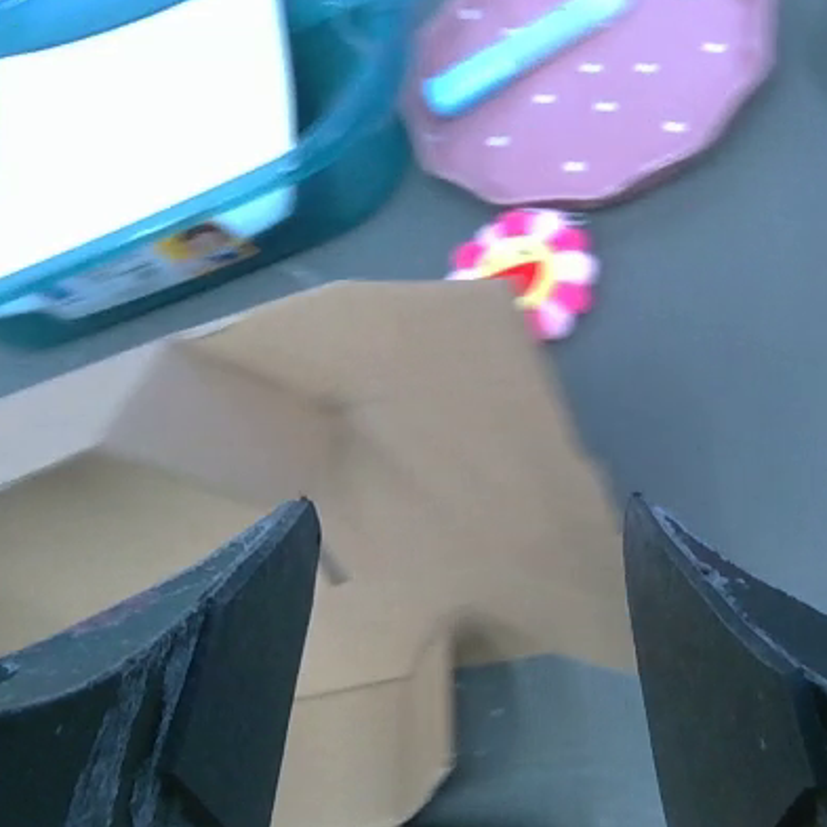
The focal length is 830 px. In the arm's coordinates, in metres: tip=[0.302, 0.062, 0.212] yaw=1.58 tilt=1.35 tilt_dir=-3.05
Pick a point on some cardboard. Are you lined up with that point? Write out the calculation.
Cardboard: pixel (398, 407)
Going straight down, the gripper lands at: (660, 675)
Gap right in the picture ≈ -0.051 m
Gap up in the picture ≈ 0.064 m
Picture right, in the arm's axes = (cos(yaw), sin(yaw)) = (cos(1.58), sin(1.58)) = (-0.009, 1.000)
Picture up, in the arm's axes = (-sin(yaw), cos(yaw)) = (-1.000, -0.009)
Move = gap right × picture right + gap up × picture up = -0.051 × (-0.009, 1.000) + 0.064 × (-1.000, -0.009) = (-0.064, -0.052) m
Target = tip + move = (0.302, 0.062) + (-0.064, -0.052) = (0.238, 0.010) m
Distance to move = √((-0.064)² + (-0.052)²) = 0.082 m
Lined up (within 0.02 m)? 0.082 ≥ 0.02, so no
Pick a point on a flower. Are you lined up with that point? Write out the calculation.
Flower: pixel (535, 249)
Going straight down, the gripper lands at: (660, 675)
Gap right in the picture ≈ -0.036 m
Gap up in the picture ≈ 0.192 m
Picture right, in the arm's axes = (cos(yaw), sin(yaw)) = (cos(1.58), sin(1.58)) = (-0.009, 1.000)
Picture up, in the arm's axes = (-sin(yaw), cos(yaw)) = (-1.000, -0.009)
Move = gap right × picture right + gap up × picture up = -0.036 × (-0.009, 1.000) + 0.192 × (-1.000, -0.009) = (-0.192, -0.038) m
Target = tip + move = (0.302, 0.062) + (-0.192, -0.038) = (0.110, 0.024) m
Distance to move = √((-0.192)² + (-0.038)²) = 0.196 m
Lined up (within 0.02 m)? 0.196 ≥ 0.02, so no
